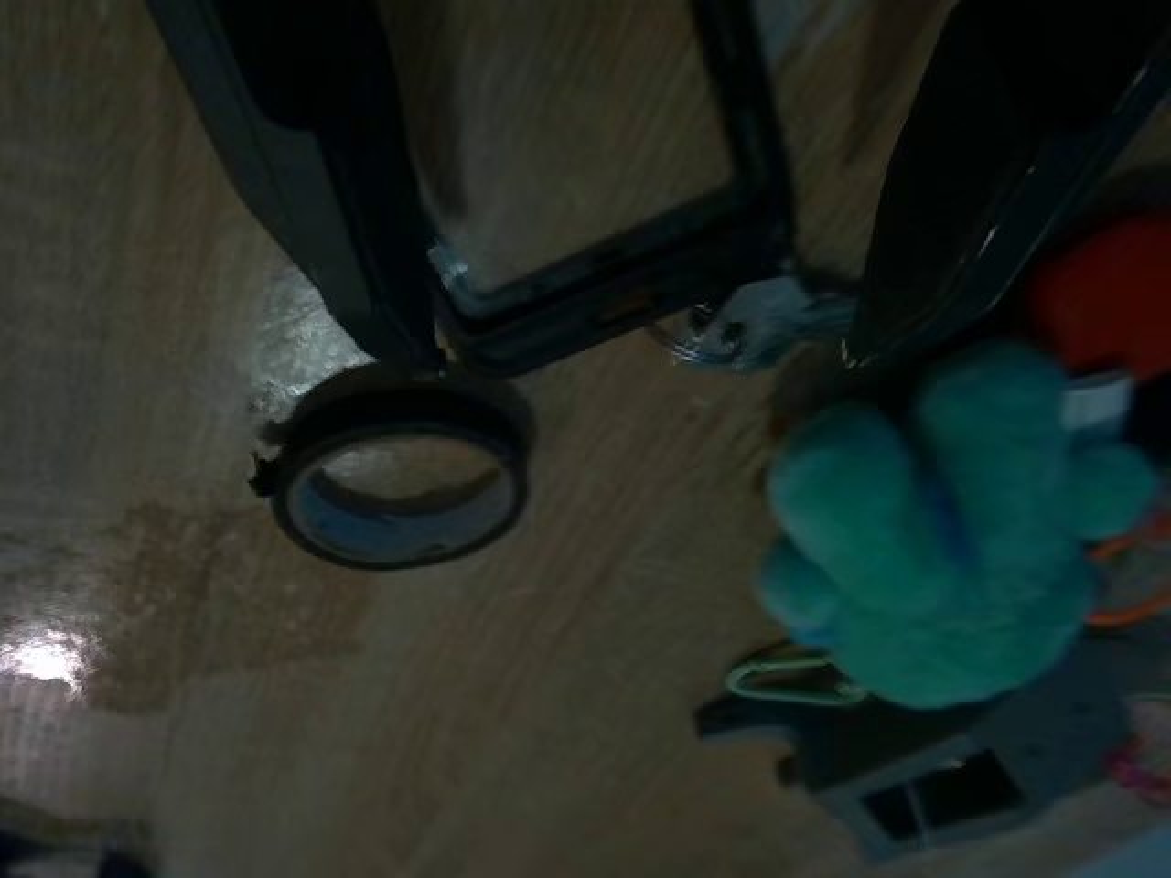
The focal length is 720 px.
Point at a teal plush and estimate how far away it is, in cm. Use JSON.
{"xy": [928, 562], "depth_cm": 14.4}
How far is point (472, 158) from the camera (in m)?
0.114
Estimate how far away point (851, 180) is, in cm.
12.7
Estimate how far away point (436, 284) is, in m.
0.125
